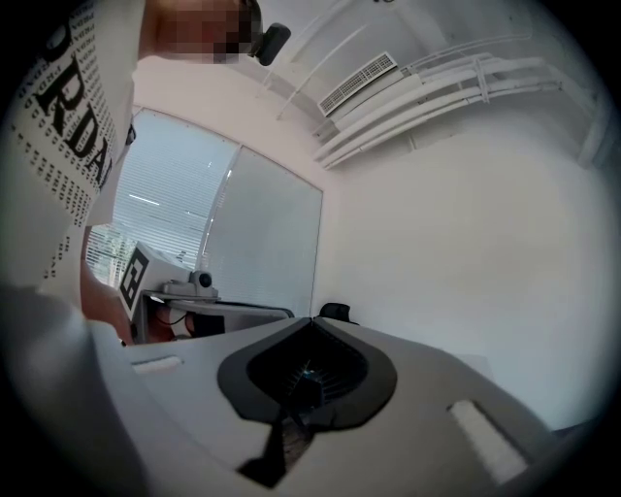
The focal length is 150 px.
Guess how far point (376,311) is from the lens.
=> 1289 millimetres
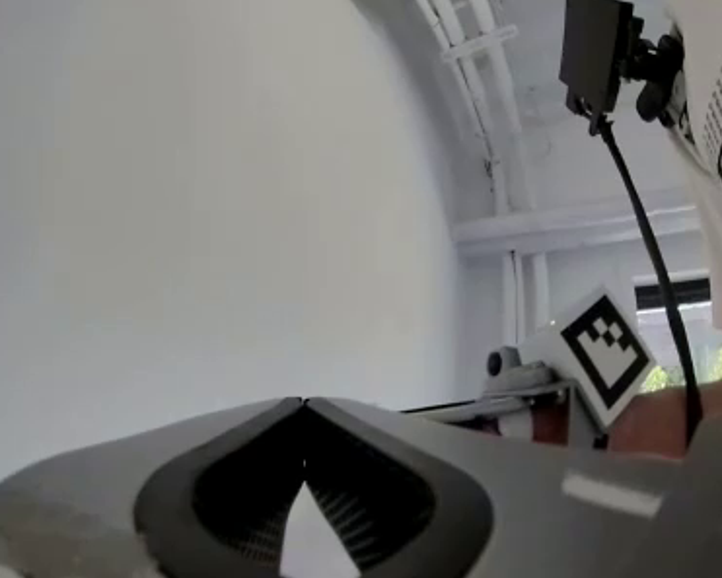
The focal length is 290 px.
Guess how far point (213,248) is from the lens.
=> 495 millimetres
